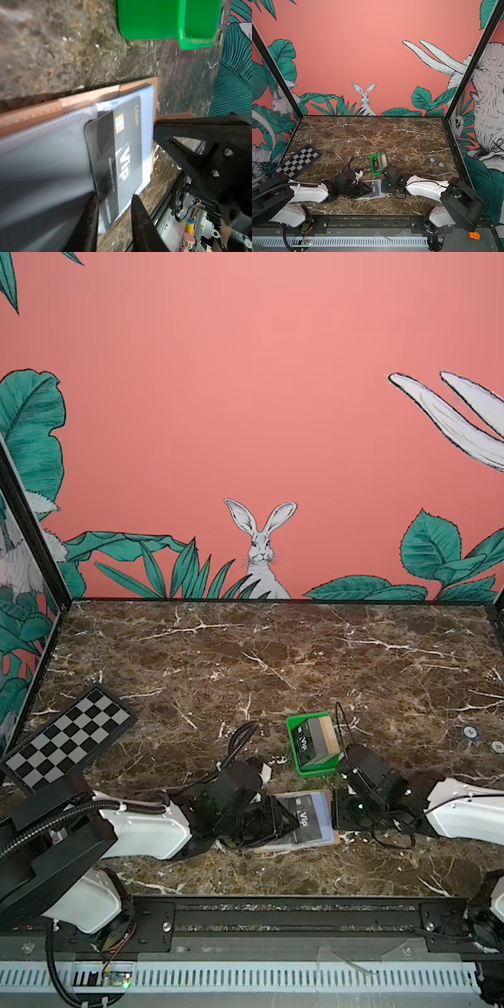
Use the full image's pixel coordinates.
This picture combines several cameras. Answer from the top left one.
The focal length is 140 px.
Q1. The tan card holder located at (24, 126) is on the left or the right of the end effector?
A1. left

